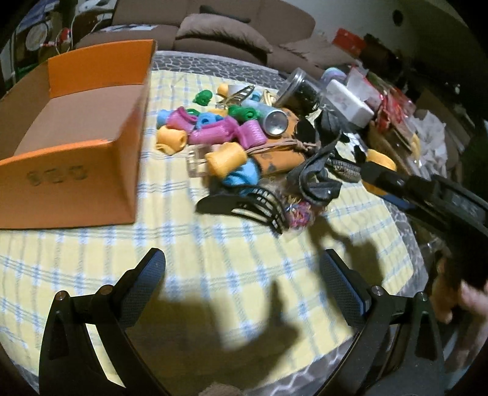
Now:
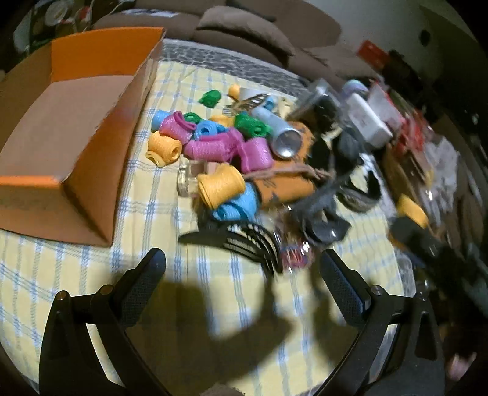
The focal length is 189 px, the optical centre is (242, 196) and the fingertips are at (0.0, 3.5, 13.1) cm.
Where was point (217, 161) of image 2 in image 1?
[219, 143]
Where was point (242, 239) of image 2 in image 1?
[250, 203]
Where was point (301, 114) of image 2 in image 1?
[284, 101]
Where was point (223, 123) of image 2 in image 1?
[219, 114]
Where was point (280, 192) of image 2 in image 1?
[276, 162]
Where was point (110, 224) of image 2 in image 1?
[132, 204]
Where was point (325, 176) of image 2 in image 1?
[312, 147]
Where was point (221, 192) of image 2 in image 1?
[228, 162]
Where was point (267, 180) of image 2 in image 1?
[264, 153]
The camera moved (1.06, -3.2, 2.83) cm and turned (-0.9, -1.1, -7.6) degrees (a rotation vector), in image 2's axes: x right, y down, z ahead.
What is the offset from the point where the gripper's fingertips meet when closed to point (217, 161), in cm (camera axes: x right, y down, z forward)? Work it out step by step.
Same point in image 1: (219, 143)
Lens distortion: too large to triangulate
Estimated depth ≈ 17.5 cm
Right of the camera = (x - centre x) · depth / focal length = (217 - 242) · 17.5 / 189 = -2.3 cm
Down from the camera = (y - centre y) · depth / focal length = (161 - 196) · 17.5 / 189 = -3.2 cm
From the fingertips = (right, down, depth) - fingertips = (-2.3, -3.2, 17.5) - (0.0, 3.5, 13.1) = (-2.3, -6.7, 4.4) cm
Would the fingertips close on that exact spot? no
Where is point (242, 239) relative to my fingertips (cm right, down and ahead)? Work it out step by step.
Same point in image 1: (250, 203)
Lens distortion: small
With the camera's turn undone = (250, 203) rotated by (0.9, 1.1, 7.6) degrees = (253, 201)
Parallax in y = 201 - 239 = -38 px
Pixels from centre = 201 - 196 = 5 px
Depth = (focal length · move down - pixels from centre · move ahead) / parallax = (189 · (-3.2) - 5 · 2.83) / (-38) = (-604.8 - 14.15) / (-38) = -618.95 / (-38) = 16.3 cm
Right of the camera = (x - centre x) · depth / focal length = (242 - 242) · 16.3 / 189 = 0.0 cm
Down from the camera = (y - centre y) · depth / focal length = (239 - 196) · 16.3 / 189 = 3.7 cm
From the fingertips = (right, down, depth) - fingertips = (0.0, 3.7, 16.3) - (0.0, 3.5, 13.1) = (0.0, 0.2, 3.2) cm
Would the fingertips close on that exact spot? no
